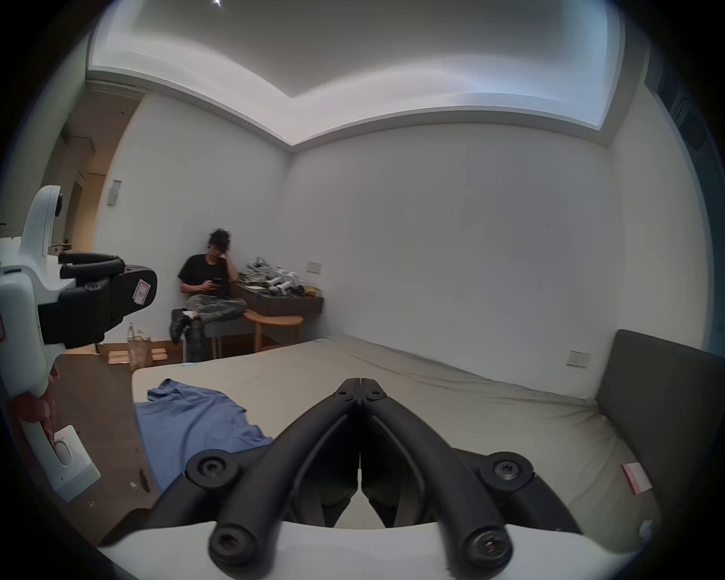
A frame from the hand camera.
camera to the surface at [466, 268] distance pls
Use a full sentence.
Measured from the camera, the surface at [466, 268] is 128.3 cm away.
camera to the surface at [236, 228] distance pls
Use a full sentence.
Measured from the camera, the surface at [236, 228] is 192.6 cm away.
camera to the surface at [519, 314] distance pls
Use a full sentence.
Measured from the camera, the surface at [519, 314] is 109.6 cm away.
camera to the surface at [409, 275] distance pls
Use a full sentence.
Measured from the camera, the surface at [409, 275] is 148.5 cm away.
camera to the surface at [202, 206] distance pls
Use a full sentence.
Measured from the camera, the surface at [202, 206] is 156.1 cm away.
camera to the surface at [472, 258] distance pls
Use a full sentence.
Measured from the camera, the surface at [472, 258] is 126.5 cm away.
